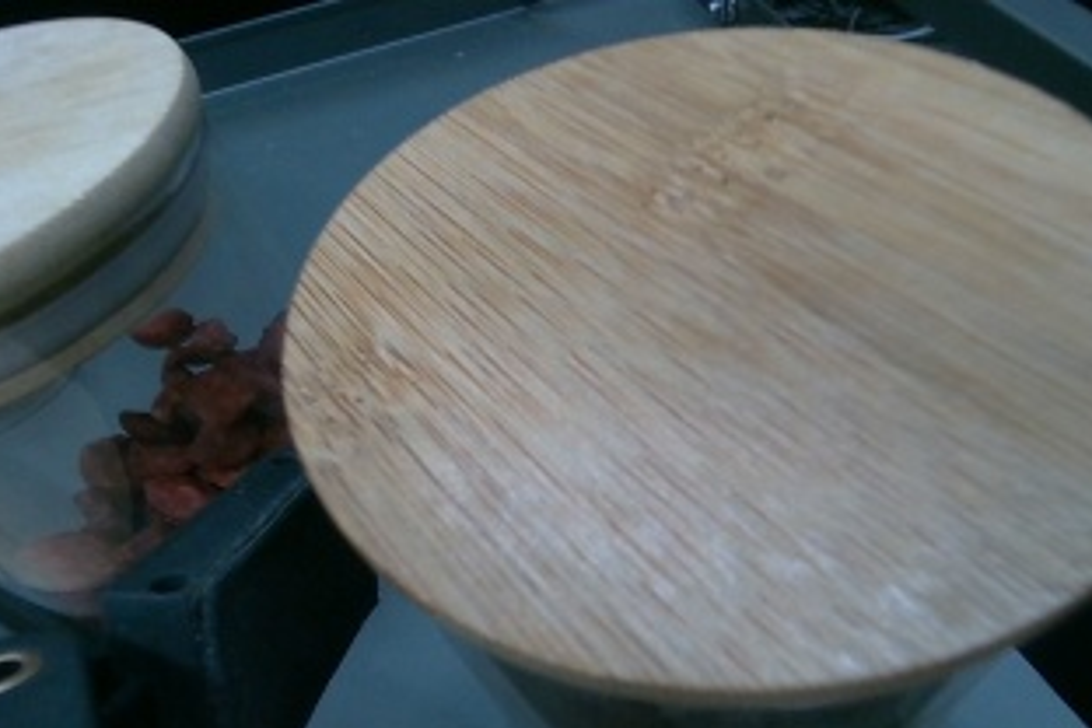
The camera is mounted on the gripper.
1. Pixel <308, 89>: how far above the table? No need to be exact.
It's 0 millimeters up.
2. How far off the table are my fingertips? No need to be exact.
The tips are 34 millimeters up.
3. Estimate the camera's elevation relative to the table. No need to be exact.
The camera is at 127 millimeters.
